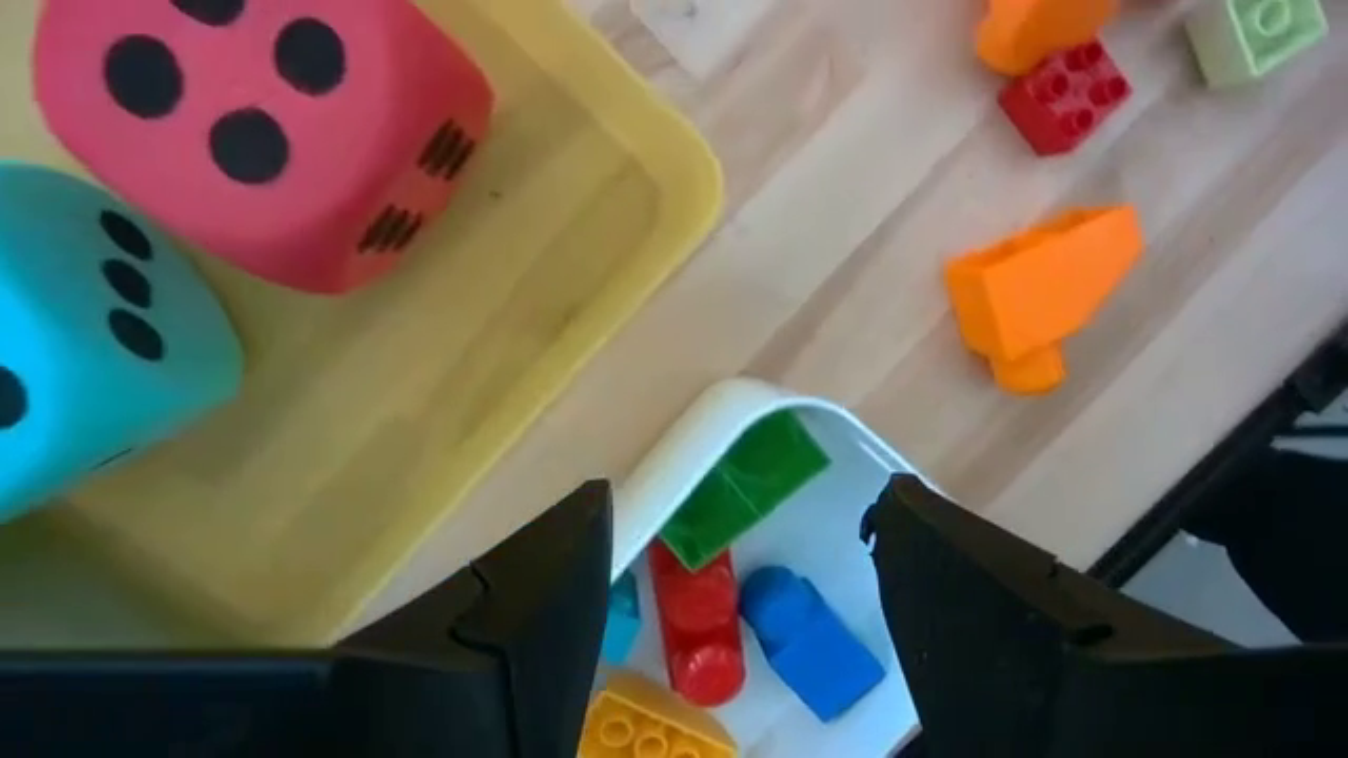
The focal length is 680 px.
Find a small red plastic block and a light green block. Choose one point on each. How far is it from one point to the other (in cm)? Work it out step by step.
Small red plastic block: pixel (1060, 102), depth: about 24.6 cm
Light green block: pixel (1247, 38), depth: about 24.8 cm
Gap in the image plane: about 7.4 cm
Depth gap = 24.8 - 24.6 = 0.2 cm
Distance = sqrt(gap in the image plane^2 + depth gap^2) = sqrt(7.4^2 + 0.2^2) = 7.4 cm
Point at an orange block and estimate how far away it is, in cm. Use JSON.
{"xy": [1033, 285], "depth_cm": 24.6}
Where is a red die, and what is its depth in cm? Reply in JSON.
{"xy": [279, 118], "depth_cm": 15.9}
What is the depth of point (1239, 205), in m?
0.283
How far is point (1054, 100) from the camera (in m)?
0.243
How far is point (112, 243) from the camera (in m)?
0.201
